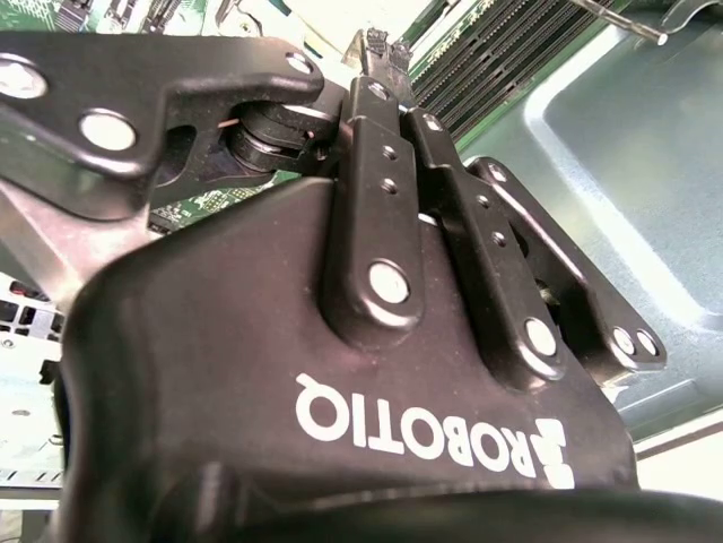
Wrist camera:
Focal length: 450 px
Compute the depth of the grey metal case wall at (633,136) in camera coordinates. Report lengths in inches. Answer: It's 7 in away.
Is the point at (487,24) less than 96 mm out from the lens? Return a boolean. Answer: False
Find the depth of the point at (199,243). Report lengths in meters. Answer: I'd estimate 0.07 m.
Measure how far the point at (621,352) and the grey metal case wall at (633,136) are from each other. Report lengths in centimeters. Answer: About 11 cm, straight-line.
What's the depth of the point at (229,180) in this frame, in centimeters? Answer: The camera is 12 cm from the point at (229,180).
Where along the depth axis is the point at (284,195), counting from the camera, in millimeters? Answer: Around 87 mm.
